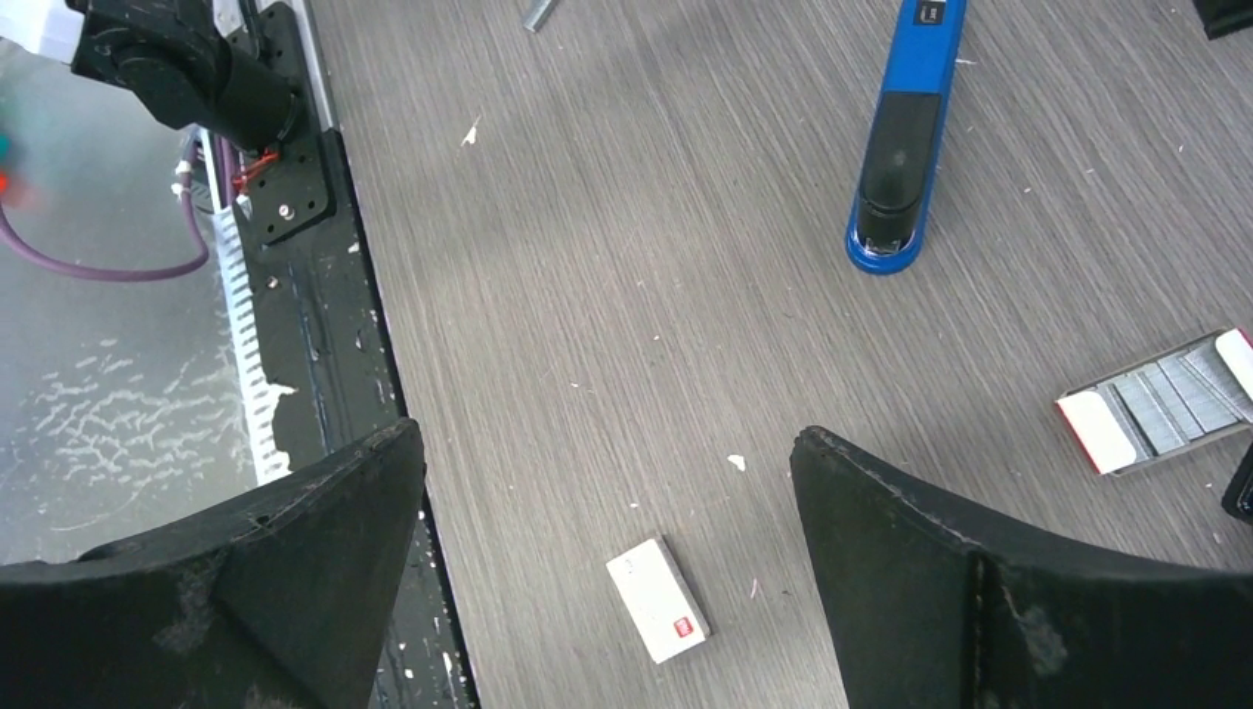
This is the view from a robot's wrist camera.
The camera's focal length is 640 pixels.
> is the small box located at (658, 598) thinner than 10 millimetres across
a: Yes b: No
b
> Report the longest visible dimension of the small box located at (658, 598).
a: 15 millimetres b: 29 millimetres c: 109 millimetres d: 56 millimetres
d
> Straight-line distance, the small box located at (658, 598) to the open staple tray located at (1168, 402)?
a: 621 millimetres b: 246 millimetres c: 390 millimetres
b
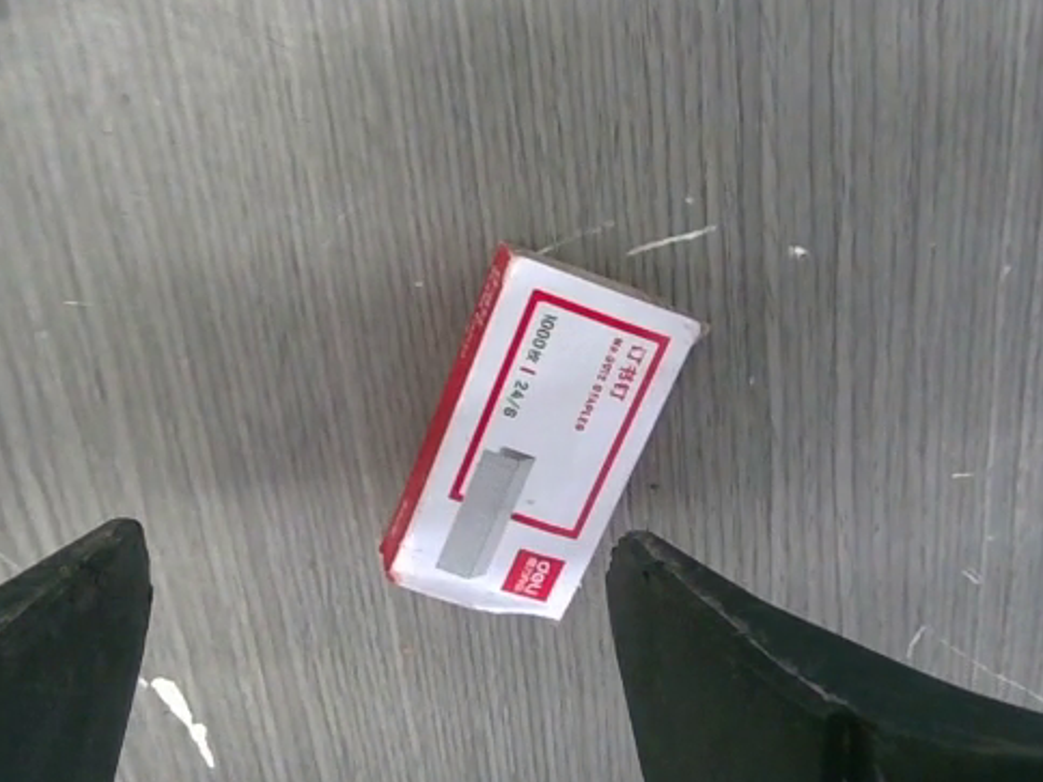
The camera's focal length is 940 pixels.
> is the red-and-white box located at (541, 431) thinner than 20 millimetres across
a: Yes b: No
b
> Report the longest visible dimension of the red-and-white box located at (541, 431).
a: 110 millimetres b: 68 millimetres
b
